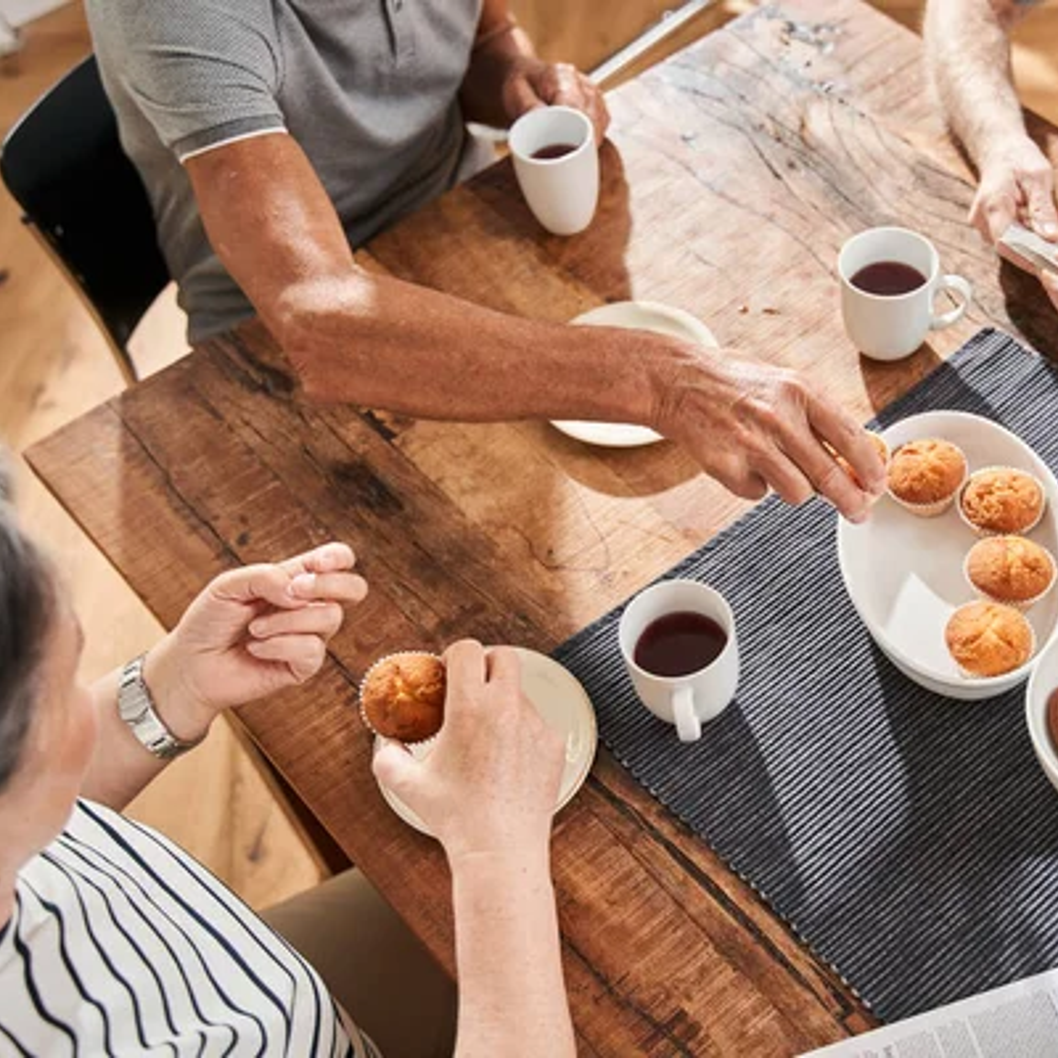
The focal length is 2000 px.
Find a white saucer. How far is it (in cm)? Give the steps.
Location: (551, 710)
Edges: (390, 805), (591, 702)
Apparent span = √((591 - 390)² + (805 - 702)²) = 226 px
Real span ≈ 15.0 cm
Depth = focal length · real span / apparent span = 2000 · 15.0 / 226 = 132.7 cm
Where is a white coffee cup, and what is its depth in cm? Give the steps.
Location: (694, 686)
Edges: (667, 580), (696, 739)
Apparent span = √((696 - 667)² + (739 - 580)²) = 162 px
Real span ≈ 10.3 cm
Depth = focal length · real span / apparent span = 2000 · 10.3 / 162 = 127.2 cm
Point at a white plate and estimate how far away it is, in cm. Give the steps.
Location: (935, 554)
Edges: (908, 675), (1001, 427)
Apparent span = √((1001 - 908)² + (675 - 427)²) = 265 px
Real span ≈ 18.1 cm
Depth = focal length · real span / apparent span = 2000 · 18.1 / 265 = 136.6 cm
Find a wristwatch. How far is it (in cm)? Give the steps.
Location: (146, 715)
Edges: (122, 670), (170, 757)
Apparent span = √((170 - 122)² + (757 - 670)²) = 99 px
Real span ≈ 6.6 cm
Depth = focal length · real span / apparent span = 2000 · 6.6 / 99 = 133.3 cm
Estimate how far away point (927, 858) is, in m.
1.248
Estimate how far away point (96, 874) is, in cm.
119.4
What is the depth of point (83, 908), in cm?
116.9
